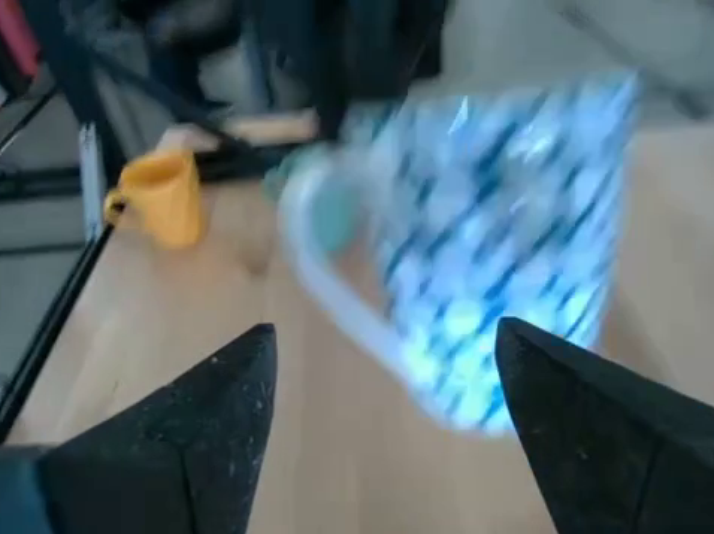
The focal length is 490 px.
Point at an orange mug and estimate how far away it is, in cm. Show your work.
Location: (159, 187)
Opposite edges: (106, 199), (200, 199)
Size in the image = 200 − 106 = 94 px
Physical size ≈ 11.1 cm
Depth = focal length × physical size ÷ size in the image = 490 × 11.1 ÷ 94 = 57.9 cm
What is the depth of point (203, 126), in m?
0.672
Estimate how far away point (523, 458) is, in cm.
38.4
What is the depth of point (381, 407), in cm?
43.1
